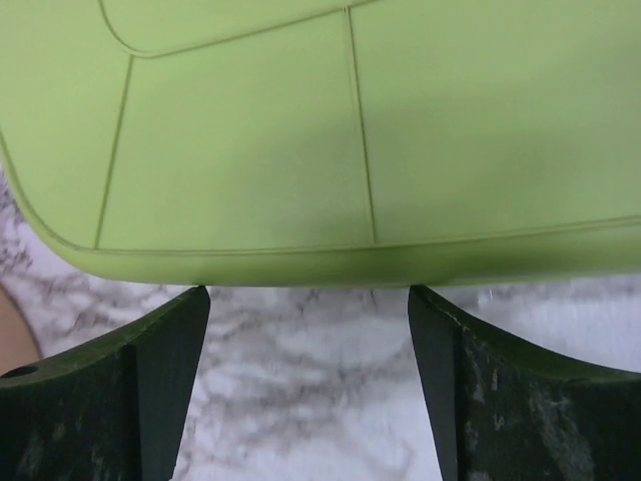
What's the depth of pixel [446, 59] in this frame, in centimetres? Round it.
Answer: ~12 cm
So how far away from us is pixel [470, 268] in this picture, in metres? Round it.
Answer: ~0.11 m
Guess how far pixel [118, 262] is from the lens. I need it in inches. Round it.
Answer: ~5 in
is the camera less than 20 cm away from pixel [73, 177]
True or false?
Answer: True
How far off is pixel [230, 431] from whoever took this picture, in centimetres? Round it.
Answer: ~25 cm
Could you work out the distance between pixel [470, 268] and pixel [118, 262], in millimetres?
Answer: ~119 mm
